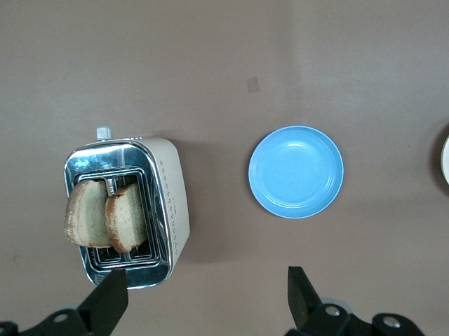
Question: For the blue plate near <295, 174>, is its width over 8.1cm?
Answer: yes

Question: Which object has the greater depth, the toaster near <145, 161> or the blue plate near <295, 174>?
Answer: the blue plate

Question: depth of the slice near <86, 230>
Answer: 39.7cm

